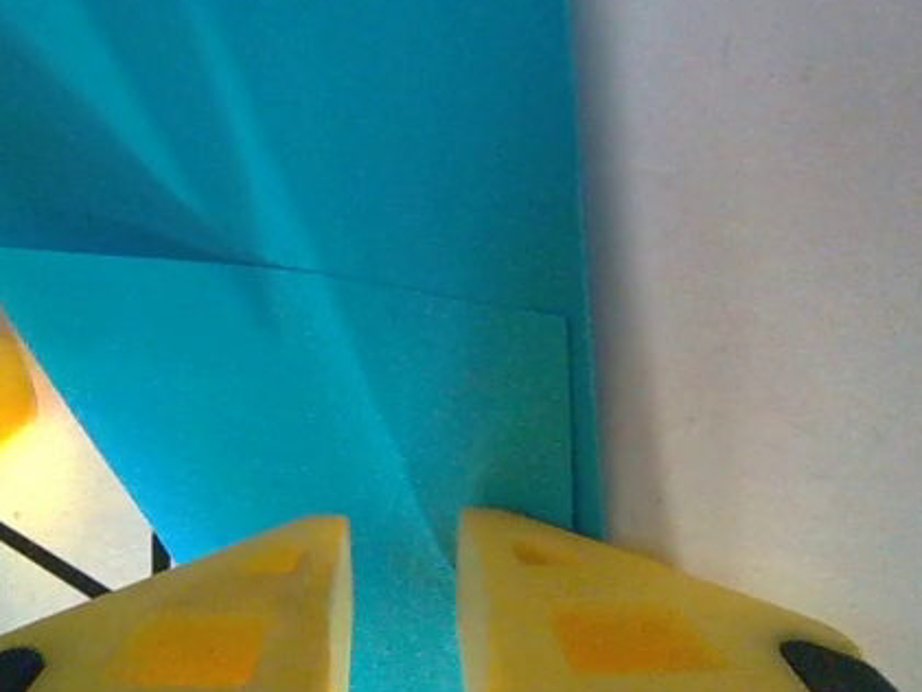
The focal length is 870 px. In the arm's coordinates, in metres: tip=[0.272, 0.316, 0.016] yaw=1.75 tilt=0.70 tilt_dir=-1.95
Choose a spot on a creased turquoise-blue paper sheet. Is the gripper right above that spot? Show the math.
Creased turquoise-blue paper sheet: at (270, 224)
Spot straight below the gripper: (419, 547)
Error right in the picture ≈ -0.018 m
Error up in the picture ≈ 0.035 m
Picture right, in the arm's axes = (cos(yaw), sin(yaw)) = (cos(1.75), sin(1.75)) = (-0.178, 0.984)
Picture up, in the arm's axes = (-sin(yaw), cos(yaw)) = (-0.984, -0.178)
Move = error right · picture right + error up · picture up = -0.018 · (-0.178, 0.984) + 0.035 · (-0.984, -0.178) = (-0.031, -0.024) m
New position = tip + move = (0.272, 0.316) + (-0.031, -0.024) = (0.241, 0.292) m
Distance to move = √((-0.031)² + (-0.024)²) = 0.039 m
Lined up (within 0.02 m)? 0.039 ≥ 0.02, so no
